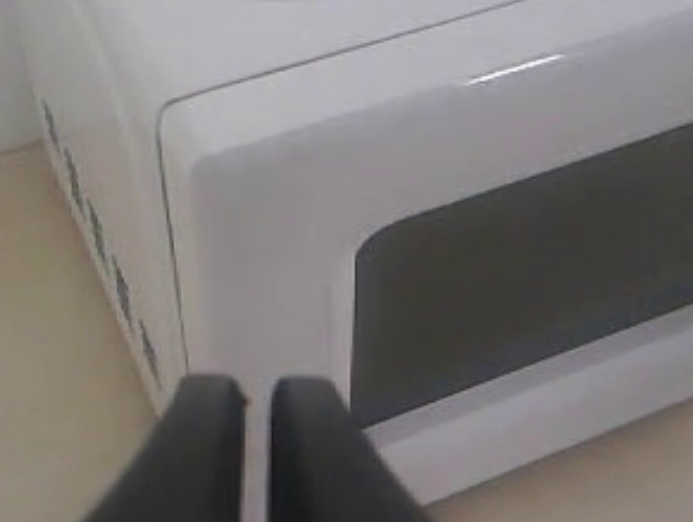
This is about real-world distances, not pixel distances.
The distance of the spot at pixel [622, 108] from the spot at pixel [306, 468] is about 0.287 m.
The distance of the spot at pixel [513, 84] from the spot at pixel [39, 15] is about 0.263 m.
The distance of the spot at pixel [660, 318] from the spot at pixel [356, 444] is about 0.418 m.
